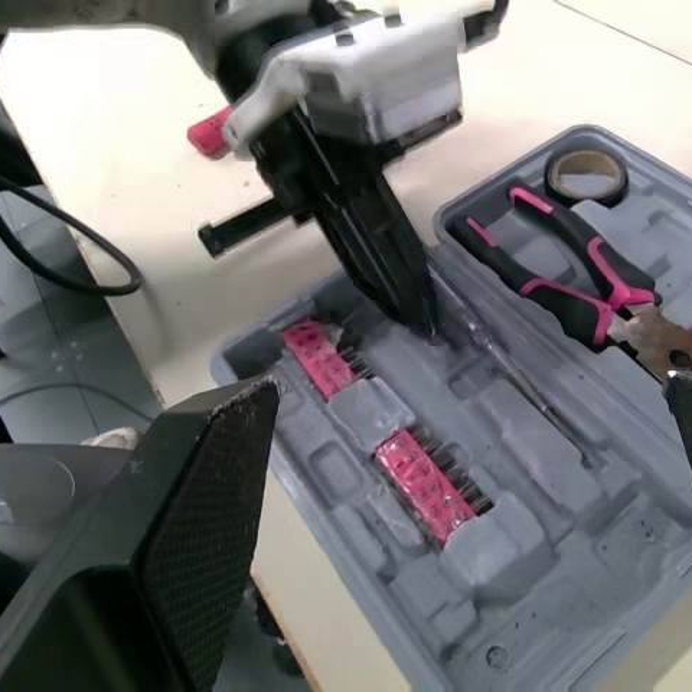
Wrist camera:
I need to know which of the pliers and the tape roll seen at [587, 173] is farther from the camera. the tape roll
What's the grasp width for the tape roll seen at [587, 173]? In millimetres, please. 44 mm
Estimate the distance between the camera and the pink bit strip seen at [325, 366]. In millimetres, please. 252 mm
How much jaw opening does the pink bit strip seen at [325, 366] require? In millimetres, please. 17 mm
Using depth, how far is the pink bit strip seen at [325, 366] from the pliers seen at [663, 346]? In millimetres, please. 149 mm
